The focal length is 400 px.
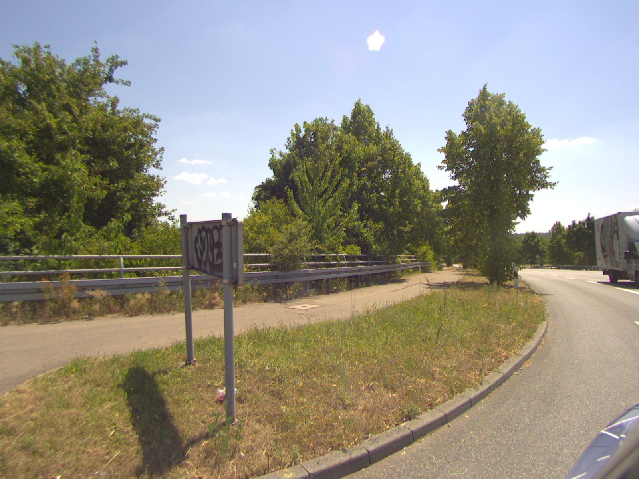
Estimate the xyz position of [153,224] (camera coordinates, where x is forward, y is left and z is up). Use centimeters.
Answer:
(1004, 429, 36)

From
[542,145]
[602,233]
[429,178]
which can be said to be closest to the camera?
[542,145]

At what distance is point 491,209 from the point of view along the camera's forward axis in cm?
1750

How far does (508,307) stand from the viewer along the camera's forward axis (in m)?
8.31

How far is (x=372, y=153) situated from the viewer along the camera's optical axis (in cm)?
1861

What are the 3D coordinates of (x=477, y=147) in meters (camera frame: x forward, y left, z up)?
(17.42, -6.74, 3.82)

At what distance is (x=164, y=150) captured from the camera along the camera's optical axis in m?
11.3

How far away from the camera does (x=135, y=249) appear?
847 centimetres

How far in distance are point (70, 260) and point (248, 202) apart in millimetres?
12135

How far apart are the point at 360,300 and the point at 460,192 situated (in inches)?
397

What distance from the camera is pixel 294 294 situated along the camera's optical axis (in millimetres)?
10871

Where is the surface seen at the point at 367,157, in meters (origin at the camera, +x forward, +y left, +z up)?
(18.80, -2.24, 3.70)

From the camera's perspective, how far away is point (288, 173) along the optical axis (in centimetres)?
1632

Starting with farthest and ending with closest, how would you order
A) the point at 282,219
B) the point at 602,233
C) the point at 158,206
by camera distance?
1. the point at 602,233
2. the point at 282,219
3. the point at 158,206

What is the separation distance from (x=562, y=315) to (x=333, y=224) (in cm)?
743

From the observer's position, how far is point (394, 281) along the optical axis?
58.0ft

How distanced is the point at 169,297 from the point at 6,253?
10.9ft

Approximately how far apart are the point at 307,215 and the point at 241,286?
462 centimetres

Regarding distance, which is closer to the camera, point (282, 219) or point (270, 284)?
point (270, 284)

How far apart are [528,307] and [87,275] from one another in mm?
9509

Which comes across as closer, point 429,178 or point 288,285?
point 288,285

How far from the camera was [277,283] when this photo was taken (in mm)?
10335

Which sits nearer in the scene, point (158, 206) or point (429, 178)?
point (158, 206)
